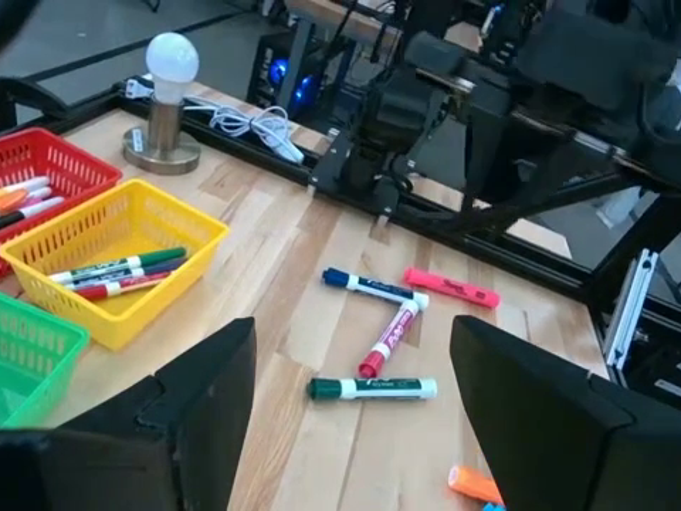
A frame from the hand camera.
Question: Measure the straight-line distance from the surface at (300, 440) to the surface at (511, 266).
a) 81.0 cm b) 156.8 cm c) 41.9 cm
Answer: c

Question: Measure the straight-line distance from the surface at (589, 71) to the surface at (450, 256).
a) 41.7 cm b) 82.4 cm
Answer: a

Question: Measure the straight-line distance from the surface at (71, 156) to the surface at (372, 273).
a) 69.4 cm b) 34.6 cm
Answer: b

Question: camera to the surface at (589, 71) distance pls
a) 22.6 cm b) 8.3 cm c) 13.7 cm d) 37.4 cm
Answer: a

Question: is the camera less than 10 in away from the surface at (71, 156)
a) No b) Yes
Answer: a

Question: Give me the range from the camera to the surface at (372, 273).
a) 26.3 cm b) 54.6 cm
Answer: b

